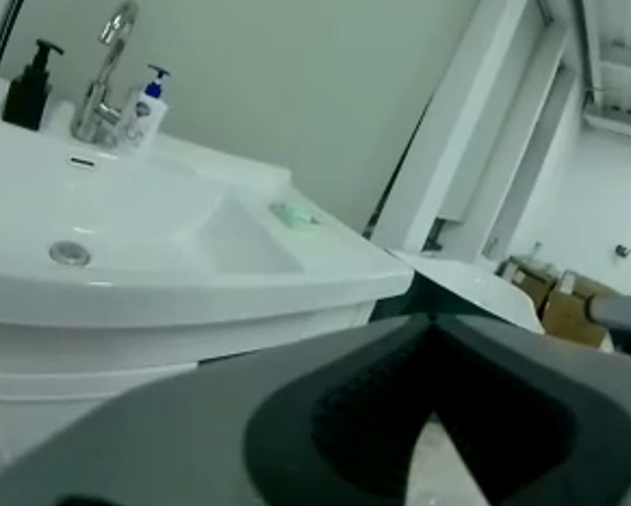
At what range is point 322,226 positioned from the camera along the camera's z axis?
71.9 cm

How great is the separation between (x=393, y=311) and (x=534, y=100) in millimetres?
1825

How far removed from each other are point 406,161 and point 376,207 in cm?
27.3

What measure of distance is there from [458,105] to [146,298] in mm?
1464

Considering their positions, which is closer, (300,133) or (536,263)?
(300,133)

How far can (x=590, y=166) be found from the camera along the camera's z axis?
2.781 m

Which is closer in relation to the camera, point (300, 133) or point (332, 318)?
point (332, 318)

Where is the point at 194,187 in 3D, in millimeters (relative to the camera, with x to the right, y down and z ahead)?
(-244, -119, 670)

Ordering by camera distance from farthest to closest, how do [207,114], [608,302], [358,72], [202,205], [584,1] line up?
[584,1] > [358,72] > [207,114] > [202,205] > [608,302]

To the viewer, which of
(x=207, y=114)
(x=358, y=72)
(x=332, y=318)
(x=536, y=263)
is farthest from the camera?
(x=536, y=263)

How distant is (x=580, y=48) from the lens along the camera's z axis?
69.82 inches

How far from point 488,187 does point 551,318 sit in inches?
49.53

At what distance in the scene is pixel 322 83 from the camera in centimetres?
104.6

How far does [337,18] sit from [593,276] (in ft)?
12.494

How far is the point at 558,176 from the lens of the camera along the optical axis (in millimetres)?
2839

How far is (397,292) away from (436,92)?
1.212m

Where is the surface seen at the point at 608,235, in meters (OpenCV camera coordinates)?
(3.186, 0.016, 2.747)

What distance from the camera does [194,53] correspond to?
0.787m

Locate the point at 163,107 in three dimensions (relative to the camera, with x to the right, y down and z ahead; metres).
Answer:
(-0.305, -0.255, 0.603)

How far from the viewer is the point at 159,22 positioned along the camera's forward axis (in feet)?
2.287

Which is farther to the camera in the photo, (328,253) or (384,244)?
(384,244)

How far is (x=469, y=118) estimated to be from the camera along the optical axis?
4.424ft

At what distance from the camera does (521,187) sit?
2.477 metres
